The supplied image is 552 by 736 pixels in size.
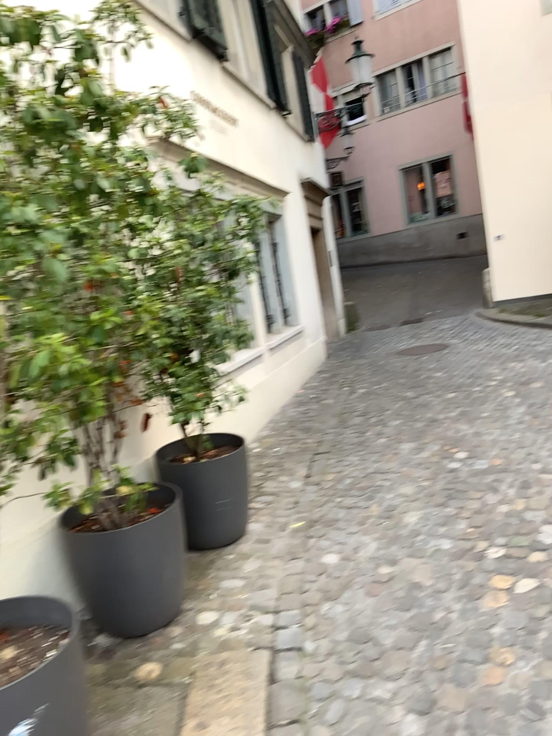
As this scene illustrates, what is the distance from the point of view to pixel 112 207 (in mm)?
2051

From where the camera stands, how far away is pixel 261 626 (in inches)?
104

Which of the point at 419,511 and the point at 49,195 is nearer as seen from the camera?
the point at 49,195

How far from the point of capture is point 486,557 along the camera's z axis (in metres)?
2.87

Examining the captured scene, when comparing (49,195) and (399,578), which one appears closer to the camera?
(49,195)

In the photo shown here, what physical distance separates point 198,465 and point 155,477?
24 cm

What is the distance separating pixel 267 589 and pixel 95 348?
1.50 meters

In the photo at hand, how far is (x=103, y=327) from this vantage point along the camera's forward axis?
209cm

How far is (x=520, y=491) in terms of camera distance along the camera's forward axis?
349 centimetres

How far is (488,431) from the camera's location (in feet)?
15.1

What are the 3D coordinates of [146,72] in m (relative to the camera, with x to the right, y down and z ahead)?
(-0.98, -2.21, 4.63)

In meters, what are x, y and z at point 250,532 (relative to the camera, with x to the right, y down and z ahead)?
(-0.16, 0.96, 3.57)

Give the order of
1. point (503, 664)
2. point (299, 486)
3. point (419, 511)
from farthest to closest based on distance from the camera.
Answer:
point (299, 486) > point (419, 511) > point (503, 664)

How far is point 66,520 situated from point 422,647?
1.51 meters

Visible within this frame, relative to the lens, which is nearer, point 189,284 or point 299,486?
point 189,284

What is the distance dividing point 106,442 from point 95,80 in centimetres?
151

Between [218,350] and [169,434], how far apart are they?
3.62 feet

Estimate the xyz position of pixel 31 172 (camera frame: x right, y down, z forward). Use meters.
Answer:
(-0.72, -0.56, 1.80)

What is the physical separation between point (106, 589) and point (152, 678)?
0.41m

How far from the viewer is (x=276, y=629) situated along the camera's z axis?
2.60 metres

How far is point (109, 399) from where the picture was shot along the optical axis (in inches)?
109

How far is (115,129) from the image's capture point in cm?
192

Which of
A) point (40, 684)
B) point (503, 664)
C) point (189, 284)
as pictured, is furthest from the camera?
point (189, 284)
